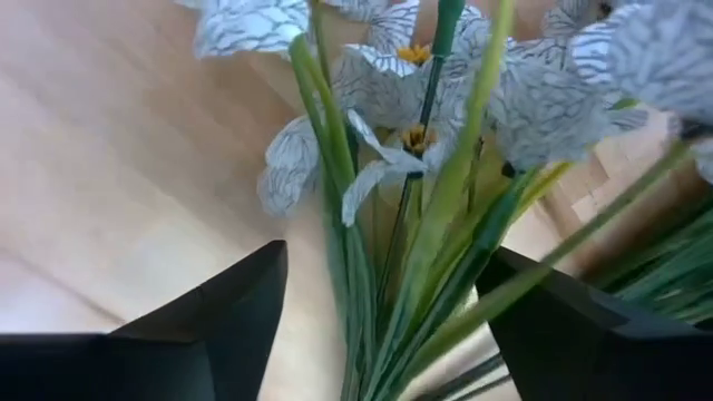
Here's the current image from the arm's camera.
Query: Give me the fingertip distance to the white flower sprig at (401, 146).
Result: 3.6 cm.
